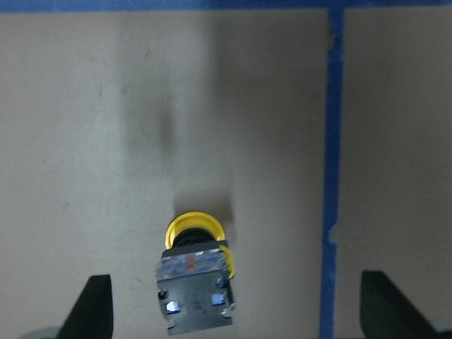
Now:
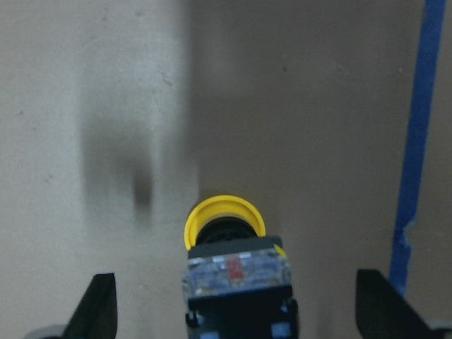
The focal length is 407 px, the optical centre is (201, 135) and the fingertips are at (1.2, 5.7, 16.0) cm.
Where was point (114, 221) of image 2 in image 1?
[114, 234]
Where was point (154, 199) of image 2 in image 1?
[142, 217]
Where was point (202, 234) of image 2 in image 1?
[175, 241]
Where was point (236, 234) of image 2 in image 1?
[198, 239]
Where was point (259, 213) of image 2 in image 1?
[219, 223]
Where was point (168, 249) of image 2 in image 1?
[153, 252]
